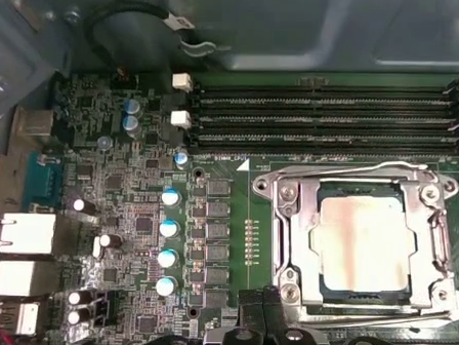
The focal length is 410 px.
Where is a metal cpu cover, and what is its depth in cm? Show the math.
Location: (378, 246)
Edge pixels: (273, 250), (448, 242)
Apparent size = sqrt((448 - 273)^2 + (250 - 242)^2) = 175 px
True size: about 8.3 cm
Distance = focal length * true size / apparent size = 410 * 8.3 / 175 = 19.4 cm
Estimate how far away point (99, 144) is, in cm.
21.0
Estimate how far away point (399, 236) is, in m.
0.19
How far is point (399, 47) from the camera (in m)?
0.20
